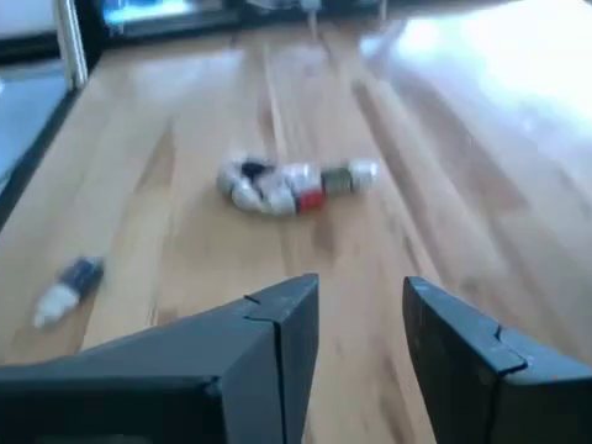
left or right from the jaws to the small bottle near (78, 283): Left
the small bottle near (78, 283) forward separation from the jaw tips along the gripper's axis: 13.1 centimeters
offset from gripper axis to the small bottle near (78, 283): 17.3 centimeters to the left and 7.1 centimeters down
